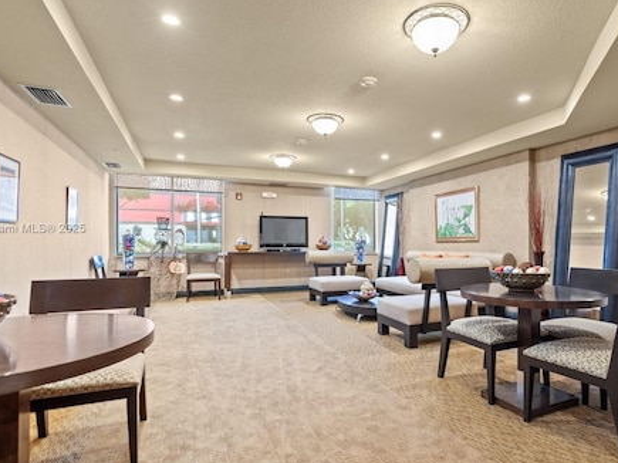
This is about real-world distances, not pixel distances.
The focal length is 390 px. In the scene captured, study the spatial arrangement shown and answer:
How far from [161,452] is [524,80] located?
3980 millimetres

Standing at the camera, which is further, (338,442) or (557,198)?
(557,198)

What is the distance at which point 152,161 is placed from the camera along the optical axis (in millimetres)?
7524

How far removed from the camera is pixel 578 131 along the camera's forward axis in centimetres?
422

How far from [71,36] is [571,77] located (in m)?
4.01

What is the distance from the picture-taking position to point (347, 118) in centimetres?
480

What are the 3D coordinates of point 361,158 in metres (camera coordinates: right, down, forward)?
(1.00, -1.34, 7.03)

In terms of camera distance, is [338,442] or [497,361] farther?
[497,361]

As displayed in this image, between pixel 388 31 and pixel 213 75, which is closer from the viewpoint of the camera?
pixel 388 31

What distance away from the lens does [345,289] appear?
21.2 ft

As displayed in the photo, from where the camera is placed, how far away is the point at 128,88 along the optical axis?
159 inches

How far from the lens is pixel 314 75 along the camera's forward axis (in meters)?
3.57

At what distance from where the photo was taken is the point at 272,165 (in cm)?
786

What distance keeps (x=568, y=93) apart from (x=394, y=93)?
1774 millimetres

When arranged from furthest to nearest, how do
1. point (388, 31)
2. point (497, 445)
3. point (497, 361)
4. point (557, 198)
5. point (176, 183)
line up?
point (176, 183)
point (557, 198)
point (497, 361)
point (388, 31)
point (497, 445)

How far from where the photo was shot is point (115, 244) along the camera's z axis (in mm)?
7928

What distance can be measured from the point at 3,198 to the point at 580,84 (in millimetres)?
4952

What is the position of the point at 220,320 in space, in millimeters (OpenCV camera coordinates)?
(-1154, 1208, 5484)

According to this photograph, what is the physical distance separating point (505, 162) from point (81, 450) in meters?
5.81

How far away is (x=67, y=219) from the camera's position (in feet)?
16.4

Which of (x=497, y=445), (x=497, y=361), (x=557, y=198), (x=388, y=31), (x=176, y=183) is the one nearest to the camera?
(x=497, y=445)

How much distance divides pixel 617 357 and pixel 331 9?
2.56m

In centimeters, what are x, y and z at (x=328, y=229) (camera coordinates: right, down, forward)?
(53, -5, 926)
